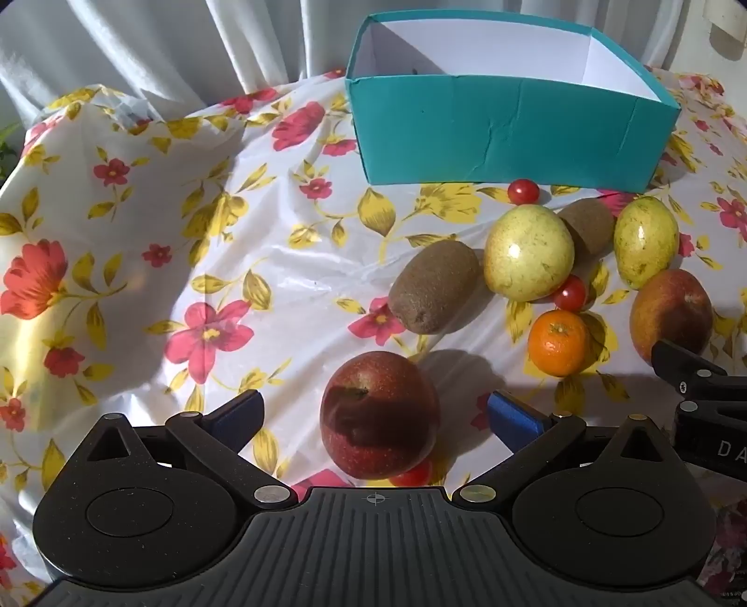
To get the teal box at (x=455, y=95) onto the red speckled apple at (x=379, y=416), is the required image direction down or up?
Down.
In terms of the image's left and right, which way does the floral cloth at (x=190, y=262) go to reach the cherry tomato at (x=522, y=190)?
Right.
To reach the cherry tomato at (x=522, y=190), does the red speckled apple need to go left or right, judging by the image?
Right.
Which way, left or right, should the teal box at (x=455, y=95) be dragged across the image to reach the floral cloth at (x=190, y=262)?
Left.
